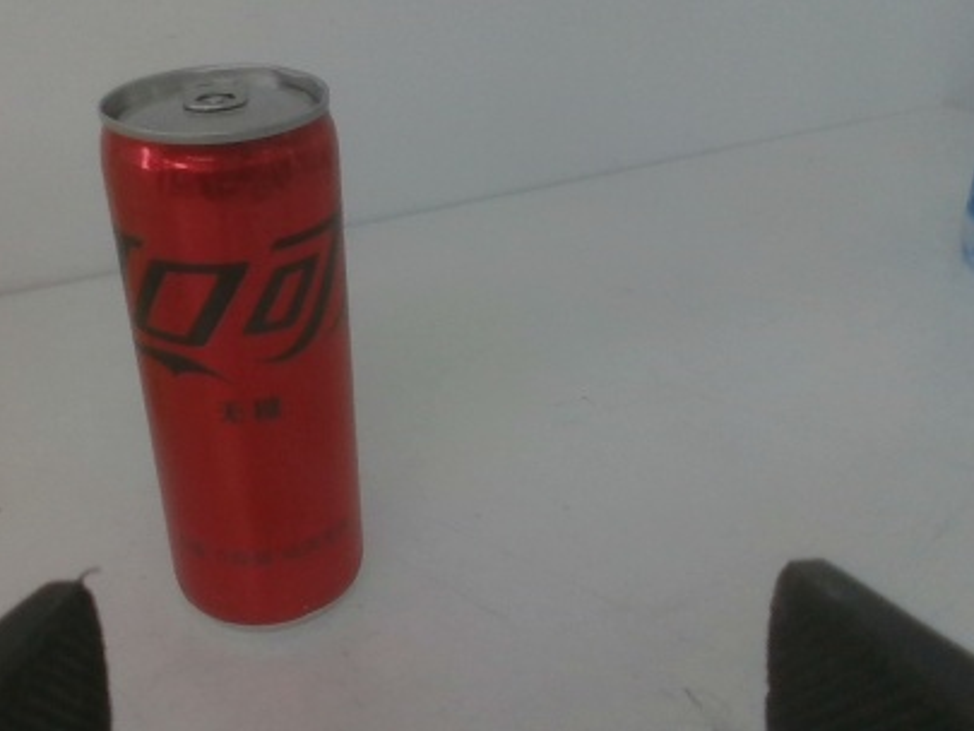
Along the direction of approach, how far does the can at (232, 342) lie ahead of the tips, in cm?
It's 14 cm.

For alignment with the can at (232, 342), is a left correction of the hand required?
Yep

